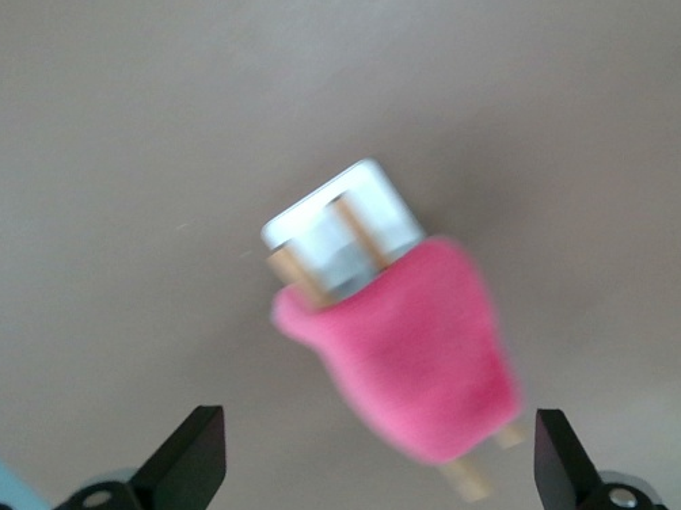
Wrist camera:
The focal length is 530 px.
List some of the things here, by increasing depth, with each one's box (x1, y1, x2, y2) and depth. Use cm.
- pink cloth: [274, 237, 521, 464]; 35.2 cm
- light blue object: [262, 159, 425, 298]; 44.4 cm

